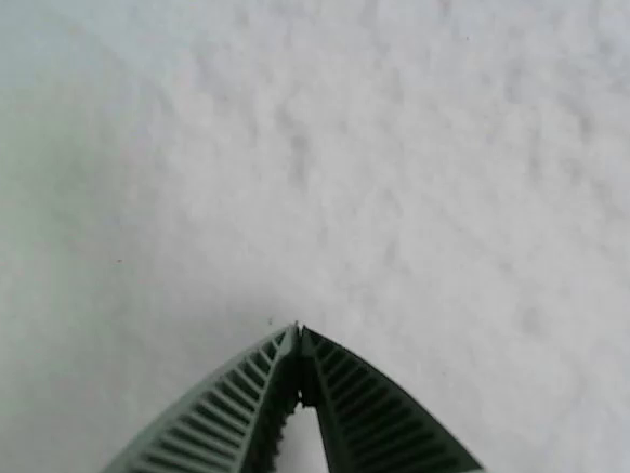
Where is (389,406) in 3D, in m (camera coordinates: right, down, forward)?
(0.014, 0.033, 0.094)

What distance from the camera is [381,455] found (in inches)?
3.33

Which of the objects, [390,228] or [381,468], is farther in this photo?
[390,228]

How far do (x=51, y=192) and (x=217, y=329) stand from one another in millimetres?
67

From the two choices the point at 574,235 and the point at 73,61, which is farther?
the point at 73,61

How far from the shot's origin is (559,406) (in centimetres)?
11.9

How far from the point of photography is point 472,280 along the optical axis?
0.127 meters

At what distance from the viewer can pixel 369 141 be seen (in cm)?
13.7

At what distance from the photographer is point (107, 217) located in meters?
0.145

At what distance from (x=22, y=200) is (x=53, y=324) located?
0.040 m

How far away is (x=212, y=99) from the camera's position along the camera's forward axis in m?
0.147

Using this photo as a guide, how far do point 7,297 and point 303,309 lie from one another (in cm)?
8.8

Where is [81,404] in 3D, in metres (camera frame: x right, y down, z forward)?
(-0.064, 0.046, 0.137)

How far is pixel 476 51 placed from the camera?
0.446ft

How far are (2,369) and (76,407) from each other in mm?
26

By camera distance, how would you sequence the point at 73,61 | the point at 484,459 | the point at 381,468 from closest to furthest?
the point at 381,468
the point at 484,459
the point at 73,61

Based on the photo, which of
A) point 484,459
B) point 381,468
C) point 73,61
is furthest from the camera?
point 73,61

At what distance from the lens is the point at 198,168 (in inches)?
5.65

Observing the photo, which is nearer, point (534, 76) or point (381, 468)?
point (381, 468)

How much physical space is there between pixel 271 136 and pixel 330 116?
1.8 centimetres

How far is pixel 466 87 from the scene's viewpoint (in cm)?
13.5

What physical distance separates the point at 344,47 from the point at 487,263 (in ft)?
0.242

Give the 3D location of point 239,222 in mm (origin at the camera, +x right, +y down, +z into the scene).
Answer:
(-21, -4, 139)
